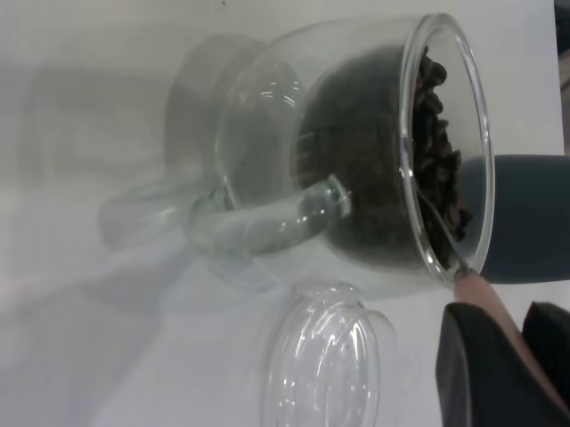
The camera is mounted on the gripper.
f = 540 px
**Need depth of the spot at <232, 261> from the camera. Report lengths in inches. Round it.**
8 in

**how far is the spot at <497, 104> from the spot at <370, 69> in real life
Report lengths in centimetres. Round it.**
43 cm

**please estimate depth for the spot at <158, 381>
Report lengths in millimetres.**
178 mm

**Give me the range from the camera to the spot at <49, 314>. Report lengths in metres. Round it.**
0.15 m

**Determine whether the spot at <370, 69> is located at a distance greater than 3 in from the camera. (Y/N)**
Y

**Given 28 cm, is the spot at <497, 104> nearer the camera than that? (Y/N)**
N

